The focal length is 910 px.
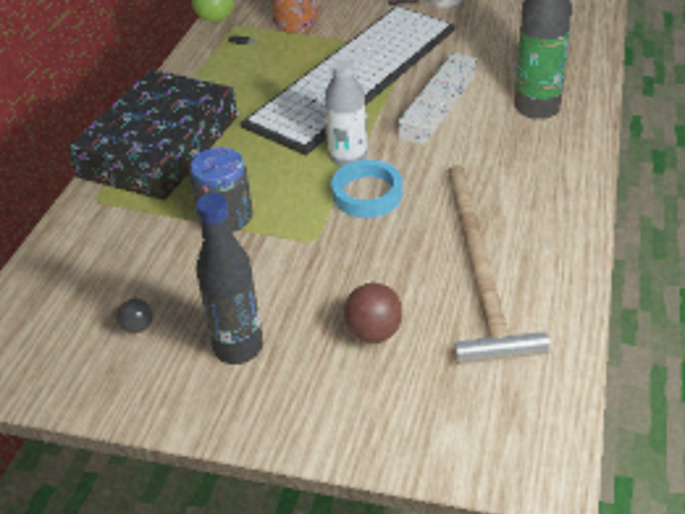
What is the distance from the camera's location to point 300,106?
56.74 inches

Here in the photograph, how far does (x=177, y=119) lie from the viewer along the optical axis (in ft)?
4.47

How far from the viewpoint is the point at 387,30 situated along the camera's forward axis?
5.220 ft

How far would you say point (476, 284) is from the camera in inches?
45.66

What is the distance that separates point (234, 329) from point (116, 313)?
165mm

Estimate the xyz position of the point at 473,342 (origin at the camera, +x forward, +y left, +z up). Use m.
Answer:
(1.082, -0.155, -0.099)

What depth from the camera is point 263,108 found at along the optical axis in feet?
4.73

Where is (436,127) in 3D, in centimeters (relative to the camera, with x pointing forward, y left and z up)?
(141.3, -14.8, 20.4)

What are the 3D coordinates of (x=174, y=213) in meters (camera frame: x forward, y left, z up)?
(1.305, 0.233, 0.063)

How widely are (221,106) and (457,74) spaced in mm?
382

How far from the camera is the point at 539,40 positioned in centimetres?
131.4

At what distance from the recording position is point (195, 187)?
3.996ft

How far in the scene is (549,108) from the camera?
4.606ft

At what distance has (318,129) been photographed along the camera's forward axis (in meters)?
1.40
